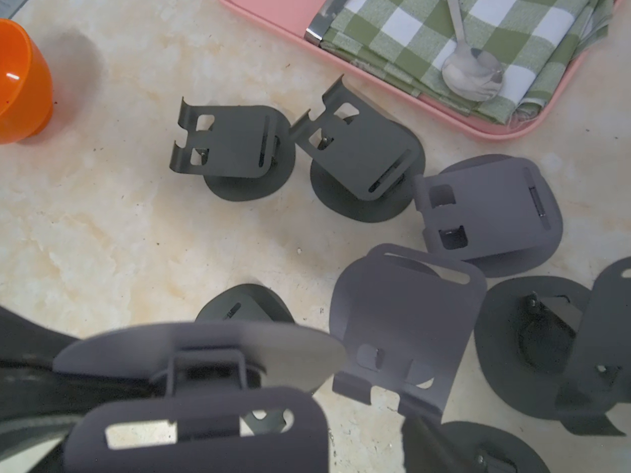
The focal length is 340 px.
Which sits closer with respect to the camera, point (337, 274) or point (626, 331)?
point (626, 331)

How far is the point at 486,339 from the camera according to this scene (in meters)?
0.246

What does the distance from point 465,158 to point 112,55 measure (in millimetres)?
340

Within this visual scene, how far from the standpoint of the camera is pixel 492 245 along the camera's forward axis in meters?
0.242

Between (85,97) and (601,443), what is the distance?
47.0cm

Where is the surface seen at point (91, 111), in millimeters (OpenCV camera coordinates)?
(-223, -116, 301)

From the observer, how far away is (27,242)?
0.903 feet

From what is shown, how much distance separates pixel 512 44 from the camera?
275 mm

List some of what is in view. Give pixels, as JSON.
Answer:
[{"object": "cradle plate", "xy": [197, 455]}]

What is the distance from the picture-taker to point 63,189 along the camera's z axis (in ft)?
0.934

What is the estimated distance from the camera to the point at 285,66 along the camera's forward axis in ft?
0.985

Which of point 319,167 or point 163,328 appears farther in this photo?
point 319,167

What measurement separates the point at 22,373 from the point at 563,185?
0.312 meters

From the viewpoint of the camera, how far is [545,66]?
0.268 meters

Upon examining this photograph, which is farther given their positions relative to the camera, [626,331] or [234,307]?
[234,307]

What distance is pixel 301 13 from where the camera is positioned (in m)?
0.308

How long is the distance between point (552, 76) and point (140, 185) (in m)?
0.322

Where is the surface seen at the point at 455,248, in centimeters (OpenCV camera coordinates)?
(8.9, 0.7, 24.5)
